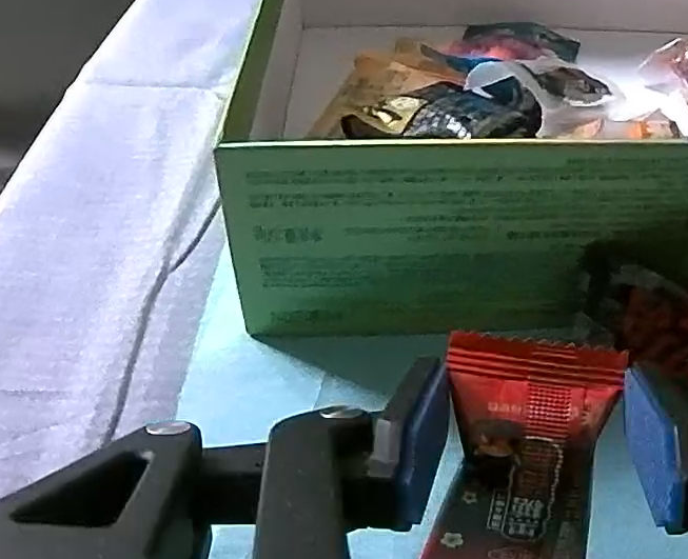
How much extra depth does the spot at (313, 56) have over the red snack packet at (531, 440), in m? No need to be exact. Leave out the unit.

0.22

Range to the bench at (277, 386), in m? No need to be exact. Leave out the unit.

0.22

Does the gap between the lens and the green box at (613, 228) exceed 0.1 metres?

yes

So how far away from us is the spot at (386, 558) in this picture, in m? No need to be exact. Leave out the unit.

0.18

Need depth of the spot at (157, 44) from the camera. Answer in m. No need to be exact. Leave out the unit.

0.37

Determine whether the spot at (295, 405) is positioned farther from the camera than the spot at (345, 64).

no

